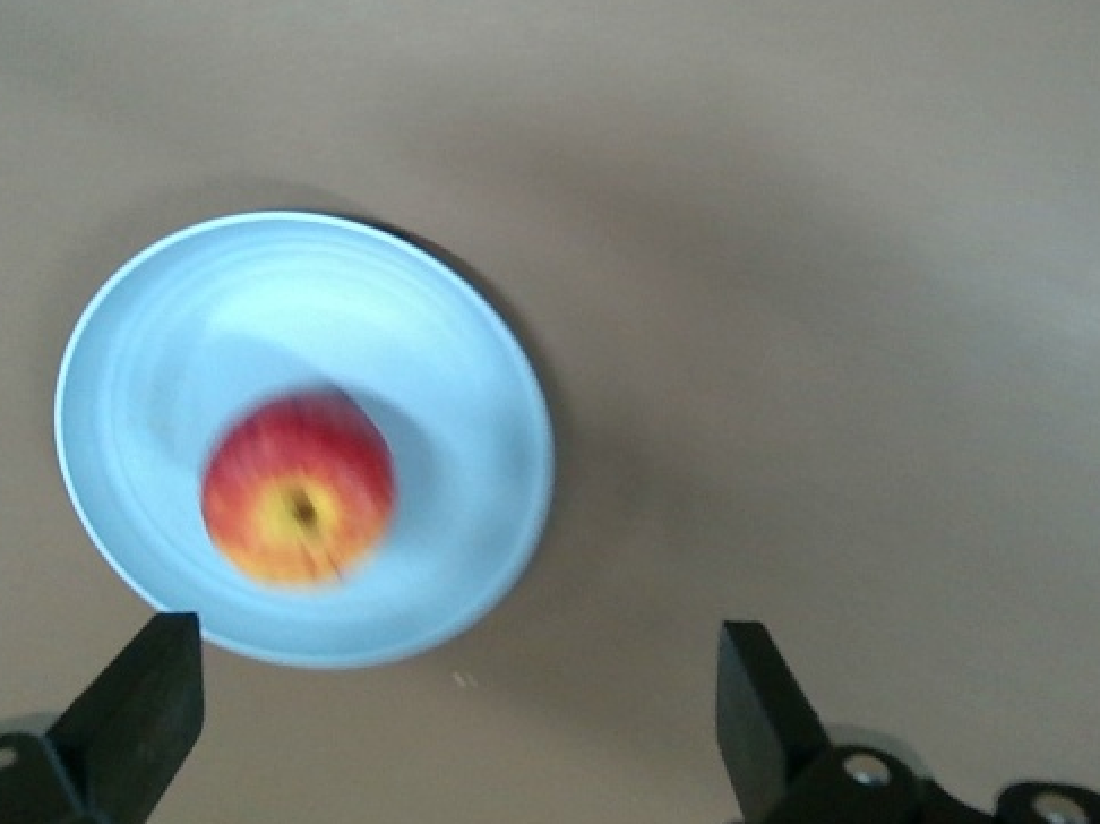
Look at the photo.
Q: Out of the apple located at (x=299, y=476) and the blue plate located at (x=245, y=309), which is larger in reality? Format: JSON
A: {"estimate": "blue plate"}
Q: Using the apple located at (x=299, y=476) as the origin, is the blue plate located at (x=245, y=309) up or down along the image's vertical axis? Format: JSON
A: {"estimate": "up"}
